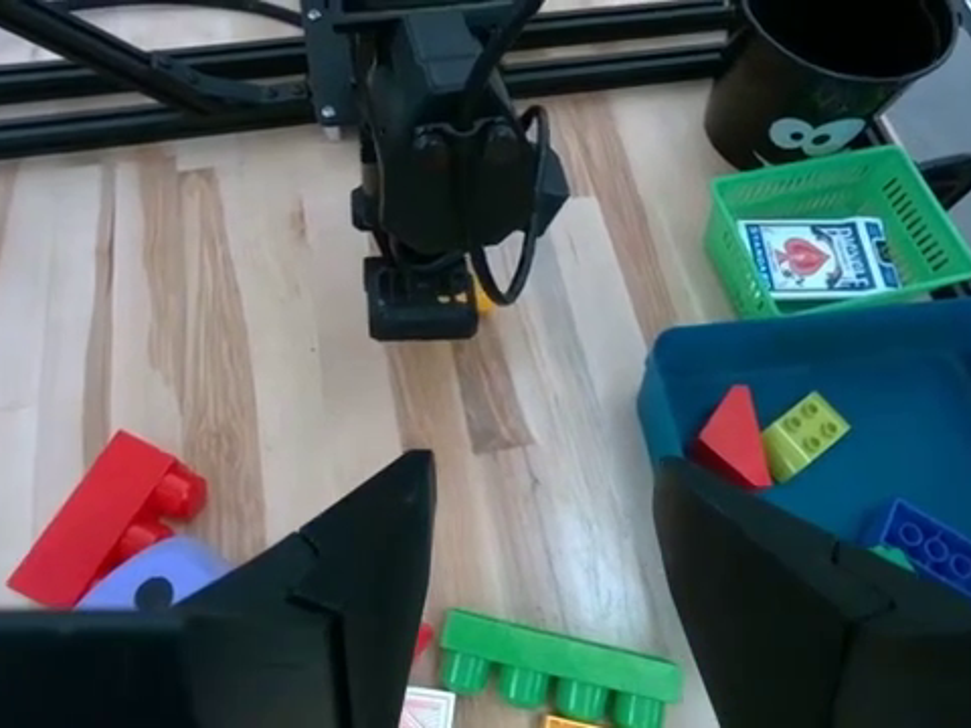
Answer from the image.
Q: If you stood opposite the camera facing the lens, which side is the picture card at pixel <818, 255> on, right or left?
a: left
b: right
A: a
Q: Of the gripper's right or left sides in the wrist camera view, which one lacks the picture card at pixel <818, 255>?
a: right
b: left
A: b
